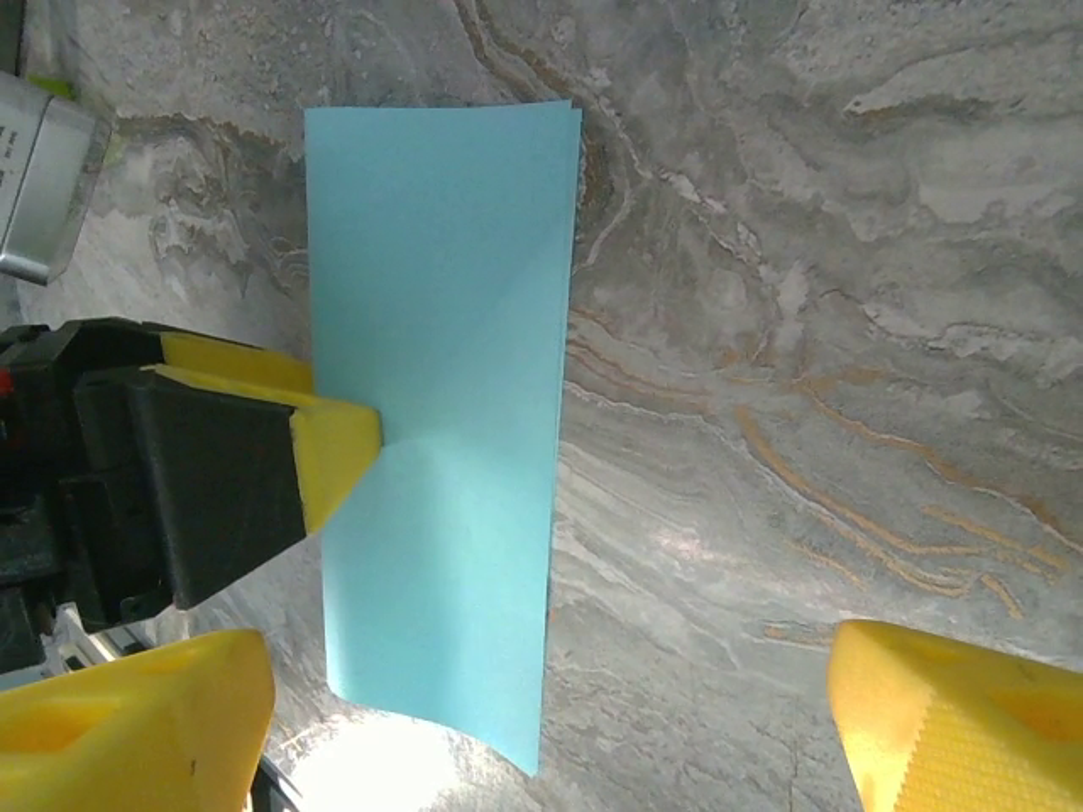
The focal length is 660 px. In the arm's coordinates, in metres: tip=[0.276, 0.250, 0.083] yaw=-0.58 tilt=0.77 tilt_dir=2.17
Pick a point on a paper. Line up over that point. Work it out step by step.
Paper: at (442, 210)
Where the gripper would land: (759, 526)
Offset right in the picture ≈ -0.091 m
Offset up in the picture ≈ 0.074 m
Picture right, in the arm's axes = (cos(yaw), sin(yaw)) = (cos(-0.58), sin(-0.58)) = (0.836, -0.548)
Picture up, in the arm's axes = (-sin(yaw), cos(yaw)) = (0.548, 0.836)
Move = offset right × picture right + offset up × picture up = -0.091 × (0.836, -0.548) + 0.074 × (0.548, 0.836) = (-0.036, 0.112) m
Target = tip + move = (0.276, 0.250) + (-0.036, 0.112) = (0.240, 0.362) m
Length of the move = √((-0.036)² + 0.112²) = 0.118 m
Lined up already (within 0.02 m)? 0.118 ≥ 0.02, so no
